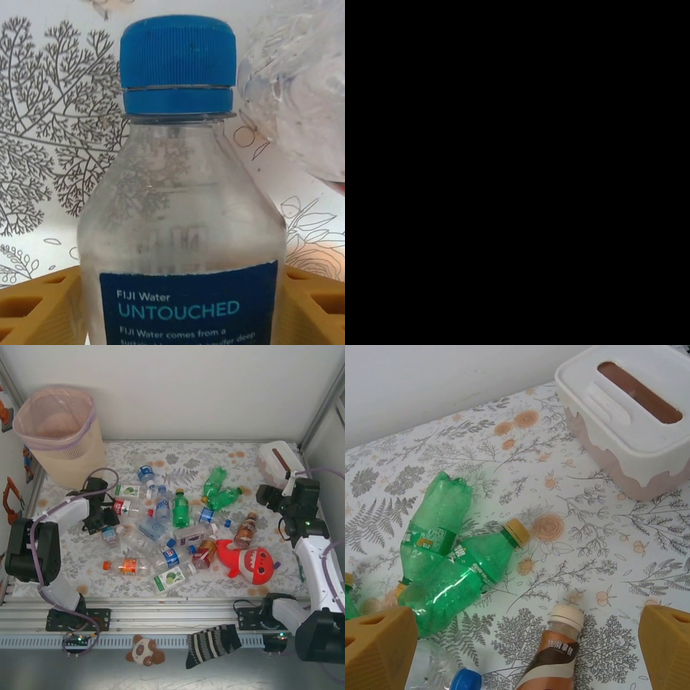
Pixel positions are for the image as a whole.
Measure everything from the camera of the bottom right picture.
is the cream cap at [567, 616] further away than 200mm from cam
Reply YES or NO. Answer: YES.
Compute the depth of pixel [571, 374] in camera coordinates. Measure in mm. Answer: 342
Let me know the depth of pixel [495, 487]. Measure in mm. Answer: 406
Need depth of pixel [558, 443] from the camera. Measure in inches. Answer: 16.1
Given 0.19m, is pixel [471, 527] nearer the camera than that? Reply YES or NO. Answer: NO.
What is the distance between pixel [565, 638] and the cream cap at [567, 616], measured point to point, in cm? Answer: 2.0
